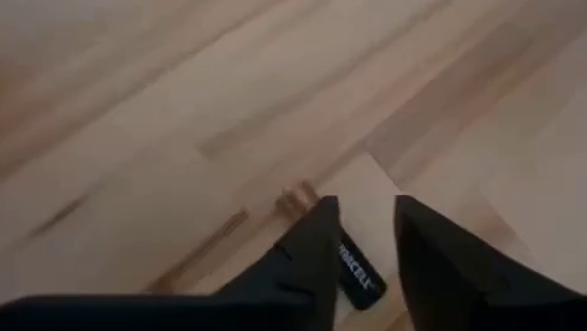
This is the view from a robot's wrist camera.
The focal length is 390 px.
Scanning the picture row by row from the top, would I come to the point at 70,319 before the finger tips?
No.

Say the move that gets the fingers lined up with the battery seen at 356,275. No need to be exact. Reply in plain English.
Aiming the tool tip at the battery seen at 356,275 without moving forward requires 0 cm left and 3 cm down.

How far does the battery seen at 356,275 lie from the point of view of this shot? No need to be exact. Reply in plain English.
The estimated depth of the battery seen at 356,275 from the camera is 13 cm.

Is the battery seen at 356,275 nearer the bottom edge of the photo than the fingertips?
Yes.

